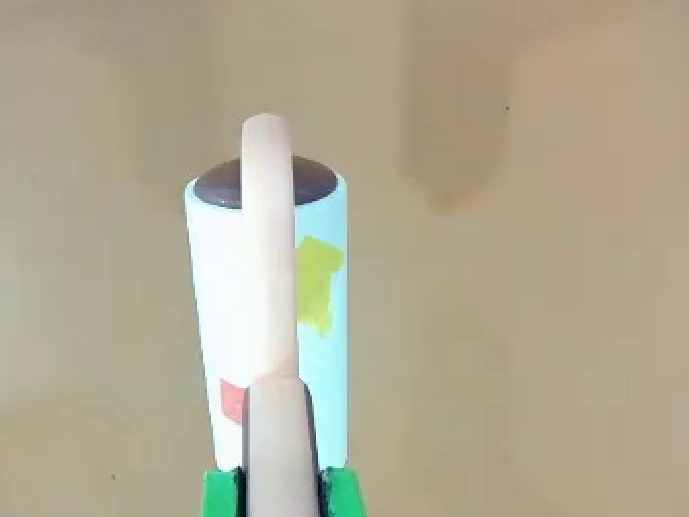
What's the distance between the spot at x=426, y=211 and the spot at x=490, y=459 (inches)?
6.0
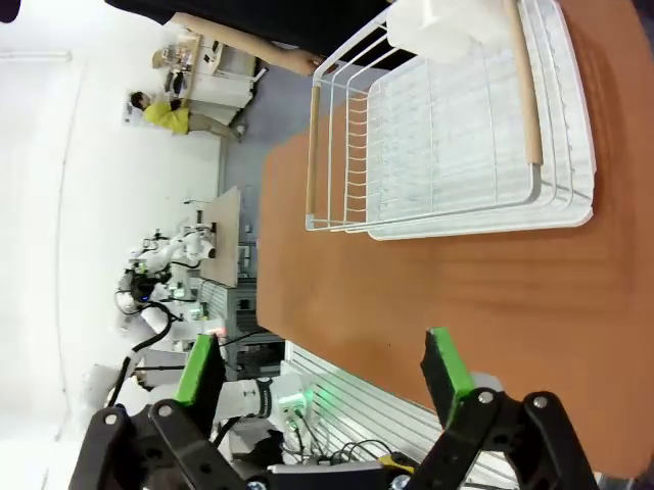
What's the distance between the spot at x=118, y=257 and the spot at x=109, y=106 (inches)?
90.1
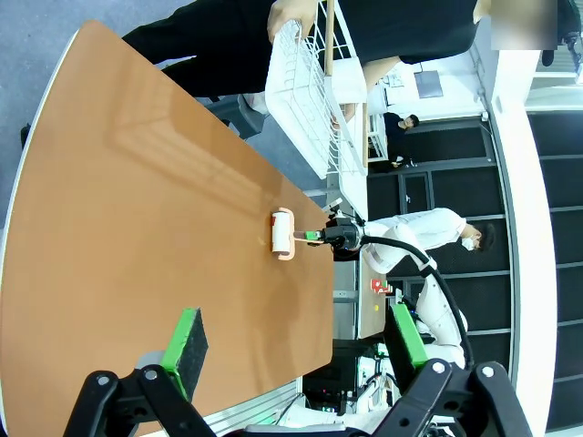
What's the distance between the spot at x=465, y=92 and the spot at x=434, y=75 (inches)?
17.1
